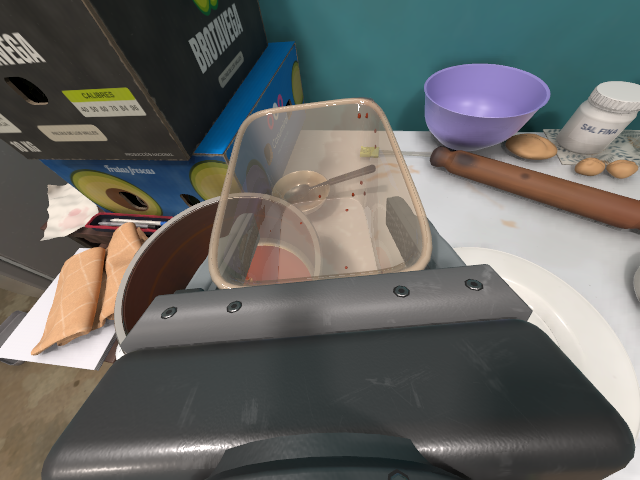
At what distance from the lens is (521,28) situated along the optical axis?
19.30 inches

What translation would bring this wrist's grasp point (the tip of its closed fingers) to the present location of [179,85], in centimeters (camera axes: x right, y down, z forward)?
(-17.9, -18.2, 14.1)

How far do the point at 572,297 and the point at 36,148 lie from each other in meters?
0.79

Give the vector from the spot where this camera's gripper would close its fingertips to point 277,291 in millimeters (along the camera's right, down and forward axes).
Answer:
(-14, 31, -87)

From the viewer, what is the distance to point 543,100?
1.475 ft

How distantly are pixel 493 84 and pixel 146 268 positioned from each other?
781 millimetres

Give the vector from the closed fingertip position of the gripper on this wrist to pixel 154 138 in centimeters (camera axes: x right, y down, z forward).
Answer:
(-21.2, -11.5, 14.2)

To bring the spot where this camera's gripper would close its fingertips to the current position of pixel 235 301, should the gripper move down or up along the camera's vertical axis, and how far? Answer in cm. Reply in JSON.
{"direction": "down", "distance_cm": 3.4}

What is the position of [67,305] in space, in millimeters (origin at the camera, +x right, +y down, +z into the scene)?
(-438, 114, 414)

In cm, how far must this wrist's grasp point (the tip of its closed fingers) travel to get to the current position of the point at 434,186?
41.7

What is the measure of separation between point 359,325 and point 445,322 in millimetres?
22

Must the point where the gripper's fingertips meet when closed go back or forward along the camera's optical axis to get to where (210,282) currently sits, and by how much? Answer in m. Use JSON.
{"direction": "back", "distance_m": 0.060}

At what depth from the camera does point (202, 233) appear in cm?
39.0

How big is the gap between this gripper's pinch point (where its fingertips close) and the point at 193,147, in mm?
274

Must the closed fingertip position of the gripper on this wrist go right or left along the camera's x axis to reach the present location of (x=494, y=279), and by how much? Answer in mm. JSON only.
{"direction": "right", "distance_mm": 51}

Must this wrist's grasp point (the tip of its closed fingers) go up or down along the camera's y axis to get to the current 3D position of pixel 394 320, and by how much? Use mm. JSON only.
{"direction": "down", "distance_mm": 36}

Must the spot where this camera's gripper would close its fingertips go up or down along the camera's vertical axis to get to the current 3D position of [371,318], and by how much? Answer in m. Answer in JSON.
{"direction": "down", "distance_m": 0.036}

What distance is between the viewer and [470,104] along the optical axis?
58.8 cm

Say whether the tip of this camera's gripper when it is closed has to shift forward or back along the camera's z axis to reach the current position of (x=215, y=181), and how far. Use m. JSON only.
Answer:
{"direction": "forward", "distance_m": 0.218}

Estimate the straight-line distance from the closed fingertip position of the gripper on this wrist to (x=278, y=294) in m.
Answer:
0.10
